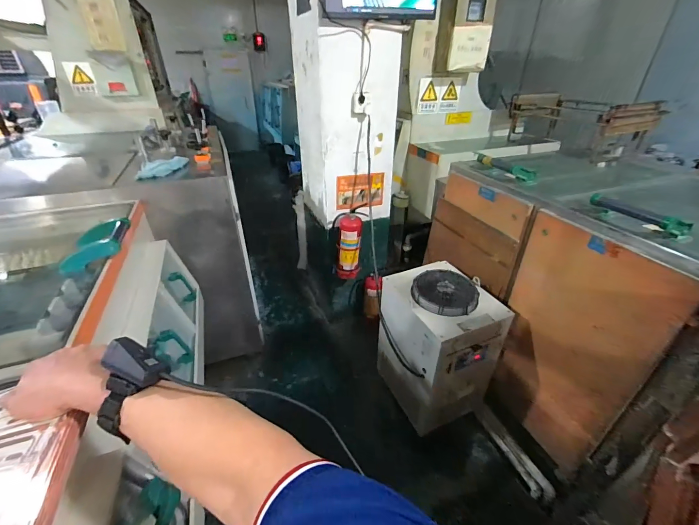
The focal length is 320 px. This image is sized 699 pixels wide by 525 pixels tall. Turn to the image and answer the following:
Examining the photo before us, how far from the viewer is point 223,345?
1801 millimetres

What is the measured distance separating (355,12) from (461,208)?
102.0 cm

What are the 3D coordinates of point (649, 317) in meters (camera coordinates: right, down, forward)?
(0.970, 0.176, 1.025)

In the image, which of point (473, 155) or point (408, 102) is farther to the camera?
point (408, 102)

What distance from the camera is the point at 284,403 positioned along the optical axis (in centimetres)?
204.8

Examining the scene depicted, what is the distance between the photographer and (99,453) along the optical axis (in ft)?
1.868

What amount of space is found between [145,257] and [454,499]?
1.770 m

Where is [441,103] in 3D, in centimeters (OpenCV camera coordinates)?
(60.0, -103.1, 206.1)

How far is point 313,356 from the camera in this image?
2.259 meters

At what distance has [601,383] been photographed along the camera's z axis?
4.085ft

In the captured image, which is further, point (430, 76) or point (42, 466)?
point (430, 76)

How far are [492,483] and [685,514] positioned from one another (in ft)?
4.261

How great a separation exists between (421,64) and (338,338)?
5.988 ft

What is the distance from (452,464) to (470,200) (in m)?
1.323

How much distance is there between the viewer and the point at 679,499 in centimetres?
47.6

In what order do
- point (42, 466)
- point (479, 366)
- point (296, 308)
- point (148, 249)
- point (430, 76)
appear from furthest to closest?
1. point (296, 308)
2. point (430, 76)
3. point (479, 366)
4. point (148, 249)
5. point (42, 466)

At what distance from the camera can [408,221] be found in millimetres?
2423

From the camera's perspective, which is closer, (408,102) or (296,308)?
(408,102)

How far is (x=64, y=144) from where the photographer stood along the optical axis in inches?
83.17

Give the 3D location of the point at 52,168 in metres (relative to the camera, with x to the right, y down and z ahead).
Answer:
(-1.974, -0.627, 2.110)

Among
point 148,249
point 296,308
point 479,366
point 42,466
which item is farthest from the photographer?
point 296,308

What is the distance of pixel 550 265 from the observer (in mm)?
1356

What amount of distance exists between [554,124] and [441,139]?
85.9 centimetres
